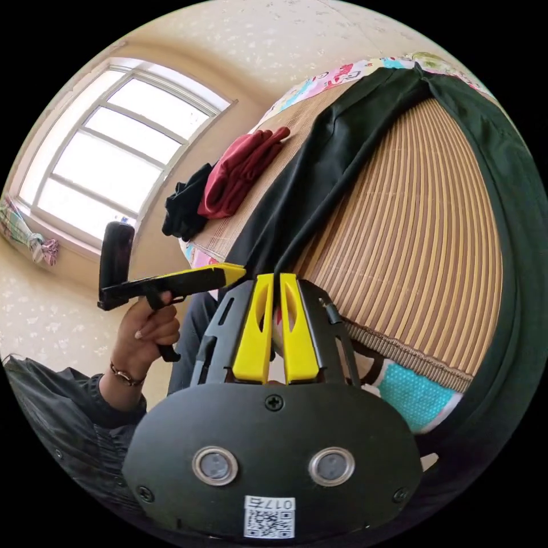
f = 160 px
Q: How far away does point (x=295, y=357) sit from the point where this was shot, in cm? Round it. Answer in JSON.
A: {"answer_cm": 7}
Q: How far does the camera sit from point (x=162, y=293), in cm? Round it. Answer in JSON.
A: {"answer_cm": 16}
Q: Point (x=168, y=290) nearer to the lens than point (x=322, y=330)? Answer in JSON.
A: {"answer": false}
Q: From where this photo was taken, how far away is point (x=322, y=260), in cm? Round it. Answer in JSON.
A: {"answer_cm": 14}
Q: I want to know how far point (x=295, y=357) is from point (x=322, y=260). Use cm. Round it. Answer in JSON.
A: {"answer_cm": 10}
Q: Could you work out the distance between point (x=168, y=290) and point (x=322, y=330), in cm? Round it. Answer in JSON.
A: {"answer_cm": 18}
